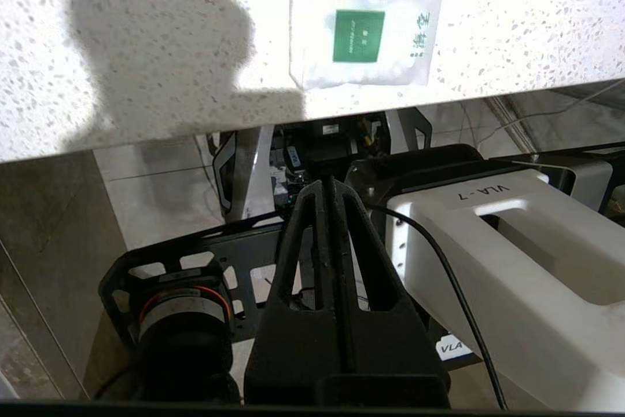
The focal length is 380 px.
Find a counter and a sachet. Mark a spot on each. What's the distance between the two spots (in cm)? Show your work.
Counter: at (11, 87), depth ≈ 21.0 cm
Sachet: at (364, 44), depth ≈ 22.9 cm
Gap across the image ≈ 20.5 cm
Depth gap = 22.9 − 21.0 = 1.9 cm
Total distance = √(gap across the image² + depth gap²) = √(20.5² + 1.9²) = 20.6 cm
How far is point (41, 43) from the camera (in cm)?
20.3
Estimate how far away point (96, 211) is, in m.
1.016
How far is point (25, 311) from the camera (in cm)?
60.5
